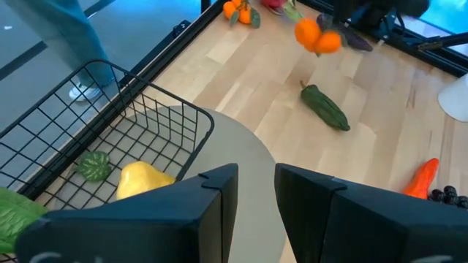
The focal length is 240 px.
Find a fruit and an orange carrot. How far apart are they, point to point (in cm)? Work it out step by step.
Fruit: at (316, 99), depth ≈ 51.5 cm
Orange carrot: at (417, 189), depth ≈ 44.5 cm
Difference in the image plane ≈ 24.7 cm
Depth difference = 51.5 - 44.5 = 7.0 cm
Straight-line distance = √(difference in the image plane² + depth difference²) = √(24.7² + 7.0²) = 25.7 cm
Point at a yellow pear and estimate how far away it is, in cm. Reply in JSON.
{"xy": [142, 178], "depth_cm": 34.2}
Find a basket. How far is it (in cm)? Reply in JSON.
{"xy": [145, 126], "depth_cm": 45.4}
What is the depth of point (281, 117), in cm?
51.1
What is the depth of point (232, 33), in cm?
59.9
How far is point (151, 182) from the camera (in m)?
0.348
